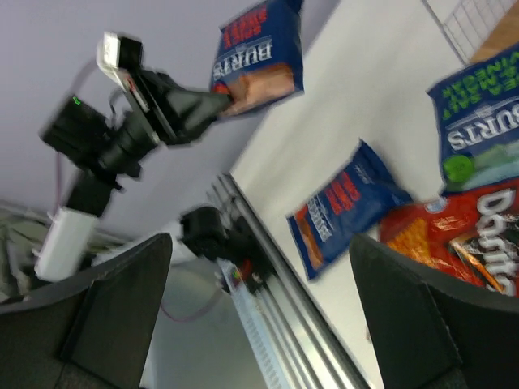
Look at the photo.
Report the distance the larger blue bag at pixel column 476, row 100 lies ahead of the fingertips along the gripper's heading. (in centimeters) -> 21.5 cm
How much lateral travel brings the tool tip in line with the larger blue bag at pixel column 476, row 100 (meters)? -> 0.232 m right
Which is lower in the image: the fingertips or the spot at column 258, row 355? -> the spot at column 258, row 355
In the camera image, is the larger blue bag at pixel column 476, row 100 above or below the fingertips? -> above
